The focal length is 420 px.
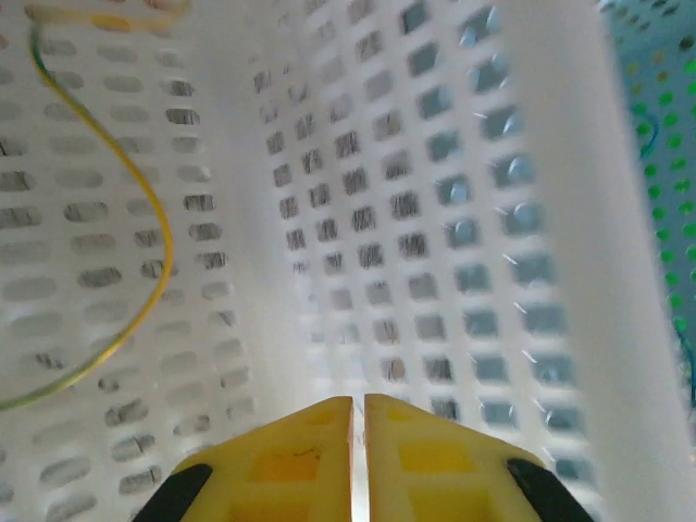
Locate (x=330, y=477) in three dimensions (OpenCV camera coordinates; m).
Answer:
(-0.003, 0.031, 0.060)

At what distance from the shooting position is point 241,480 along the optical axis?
6.0 centimetres

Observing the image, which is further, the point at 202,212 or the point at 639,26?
the point at 639,26

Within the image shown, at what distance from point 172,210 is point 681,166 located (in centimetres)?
30.8

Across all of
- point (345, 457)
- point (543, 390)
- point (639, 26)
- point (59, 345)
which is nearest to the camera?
point (345, 457)

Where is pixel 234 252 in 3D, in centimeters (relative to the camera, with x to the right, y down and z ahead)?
(-4.0, -0.3, 14.4)

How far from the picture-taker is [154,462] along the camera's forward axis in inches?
4.90

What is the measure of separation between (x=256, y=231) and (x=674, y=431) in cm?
12.3

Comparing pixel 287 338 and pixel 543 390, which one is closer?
pixel 543 390

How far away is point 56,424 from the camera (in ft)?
0.37

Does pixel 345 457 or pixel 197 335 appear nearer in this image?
pixel 345 457

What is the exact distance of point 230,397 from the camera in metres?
0.14

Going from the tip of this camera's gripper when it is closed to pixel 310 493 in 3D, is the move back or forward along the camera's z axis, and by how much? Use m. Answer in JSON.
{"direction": "back", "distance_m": 0.036}

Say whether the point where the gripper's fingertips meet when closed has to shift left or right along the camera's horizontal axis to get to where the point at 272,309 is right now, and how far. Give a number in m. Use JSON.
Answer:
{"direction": "left", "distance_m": 0.029}

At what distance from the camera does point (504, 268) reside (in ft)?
0.31

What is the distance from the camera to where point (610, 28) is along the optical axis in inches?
10.63

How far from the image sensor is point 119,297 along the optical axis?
0.12 metres

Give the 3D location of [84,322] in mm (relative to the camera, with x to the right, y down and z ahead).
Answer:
(-76, 17, 119)

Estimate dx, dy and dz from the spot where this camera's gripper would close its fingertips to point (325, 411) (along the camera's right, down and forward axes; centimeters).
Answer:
(-0.7, -0.5, -1.2)

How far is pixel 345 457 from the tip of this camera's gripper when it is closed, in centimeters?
2.9

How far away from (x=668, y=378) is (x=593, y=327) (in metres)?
0.02

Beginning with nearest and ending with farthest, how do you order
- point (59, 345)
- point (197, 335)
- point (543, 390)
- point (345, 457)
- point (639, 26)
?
point (345, 457) → point (543, 390) → point (59, 345) → point (197, 335) → point (639, 26)

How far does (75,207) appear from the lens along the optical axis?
0.12 metres

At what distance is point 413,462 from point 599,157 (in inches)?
2.61

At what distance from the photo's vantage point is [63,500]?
0.11 m

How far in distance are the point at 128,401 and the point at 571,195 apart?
12.8 centimetres

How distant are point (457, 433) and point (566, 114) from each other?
2.52 inches
